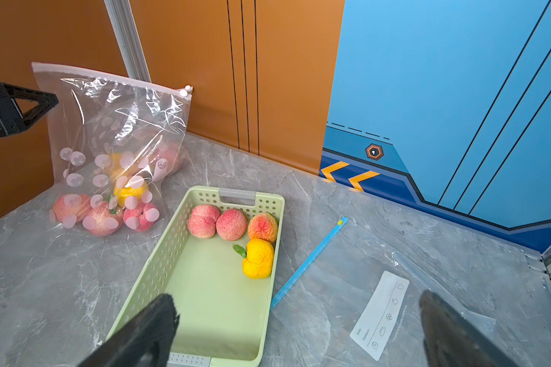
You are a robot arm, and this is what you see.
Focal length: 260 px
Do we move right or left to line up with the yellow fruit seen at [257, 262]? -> left
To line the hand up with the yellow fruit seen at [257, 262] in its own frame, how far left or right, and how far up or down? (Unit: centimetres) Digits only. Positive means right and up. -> -7.4, -27.6
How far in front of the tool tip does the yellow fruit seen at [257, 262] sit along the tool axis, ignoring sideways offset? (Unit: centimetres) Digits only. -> 27.9
